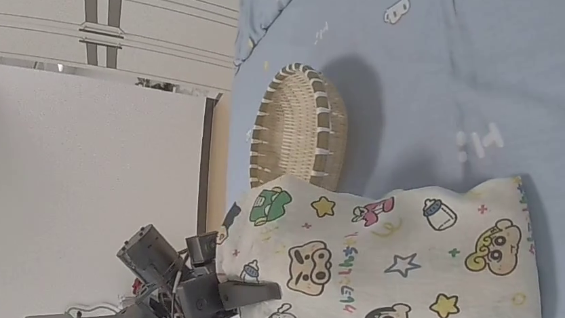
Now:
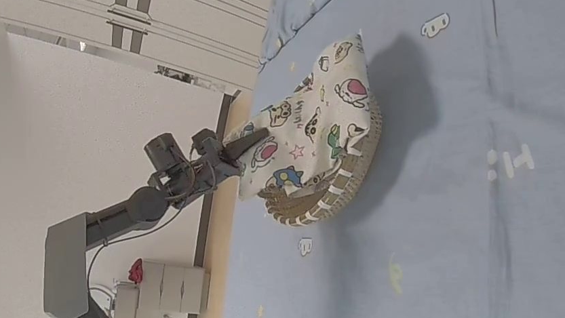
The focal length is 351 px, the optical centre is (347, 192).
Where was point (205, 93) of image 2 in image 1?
[188, 99]
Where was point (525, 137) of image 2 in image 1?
[493, 115]
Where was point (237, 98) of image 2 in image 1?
[219, 101]
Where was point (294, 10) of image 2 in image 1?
[261, 8]
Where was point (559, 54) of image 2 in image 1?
[519, 28]
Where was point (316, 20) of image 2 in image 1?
[284, 16]
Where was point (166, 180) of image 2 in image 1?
moved
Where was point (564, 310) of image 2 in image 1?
[545, 286]
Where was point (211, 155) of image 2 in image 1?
moved
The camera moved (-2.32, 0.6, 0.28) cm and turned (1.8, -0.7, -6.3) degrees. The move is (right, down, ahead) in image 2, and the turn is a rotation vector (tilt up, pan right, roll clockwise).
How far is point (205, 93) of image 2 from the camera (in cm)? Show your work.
Match in image 1: (188, 99)
Lens distortion: too large to triangulate
Estimated depth: about 319.0 cm
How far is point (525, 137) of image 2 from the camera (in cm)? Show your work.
Match in image 1: (493, 115)
Lens distortion: too large to triangulate
Estimated depth: about 32.3 cm
